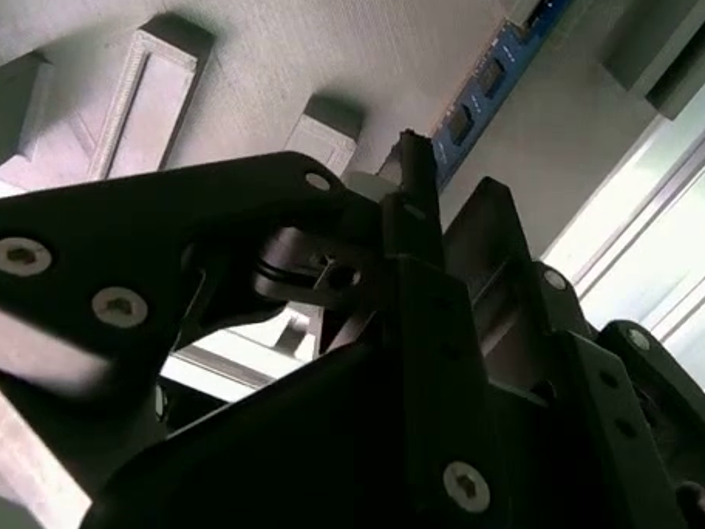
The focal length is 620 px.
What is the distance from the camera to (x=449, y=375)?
0.08m

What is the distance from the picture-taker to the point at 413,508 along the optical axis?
2.51 inches

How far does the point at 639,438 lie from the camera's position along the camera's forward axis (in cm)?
8.4

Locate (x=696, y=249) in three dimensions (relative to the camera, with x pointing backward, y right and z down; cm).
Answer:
(-19.9, 11.7, -0.5)

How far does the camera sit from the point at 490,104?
0.15 m

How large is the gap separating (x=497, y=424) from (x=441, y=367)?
1.2cm

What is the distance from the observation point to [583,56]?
0.16 metres

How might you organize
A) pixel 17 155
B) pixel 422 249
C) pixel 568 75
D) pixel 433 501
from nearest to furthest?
pixel 433 501
pixel 422 249
pixel 568 75
pixel 17 155

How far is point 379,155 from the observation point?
184 mm

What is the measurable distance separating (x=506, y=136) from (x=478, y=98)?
2.6cm

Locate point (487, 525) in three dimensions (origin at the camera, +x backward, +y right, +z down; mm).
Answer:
(-65, 14, 27)

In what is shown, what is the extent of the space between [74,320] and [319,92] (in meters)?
0.12

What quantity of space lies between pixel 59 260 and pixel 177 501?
0.111 feet

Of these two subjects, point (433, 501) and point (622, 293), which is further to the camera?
point (622, 293)

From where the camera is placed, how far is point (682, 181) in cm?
18.5

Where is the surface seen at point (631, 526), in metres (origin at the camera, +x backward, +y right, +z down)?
(-0.069, 0.032, 0.030)

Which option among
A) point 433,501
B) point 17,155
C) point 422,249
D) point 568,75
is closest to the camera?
point 433,501

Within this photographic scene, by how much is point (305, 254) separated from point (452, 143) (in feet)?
0.23

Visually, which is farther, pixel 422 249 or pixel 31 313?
pixel 422 249

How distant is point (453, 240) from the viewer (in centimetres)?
15.0

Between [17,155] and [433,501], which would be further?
[17,155]

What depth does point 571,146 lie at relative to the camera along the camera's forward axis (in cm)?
17.7
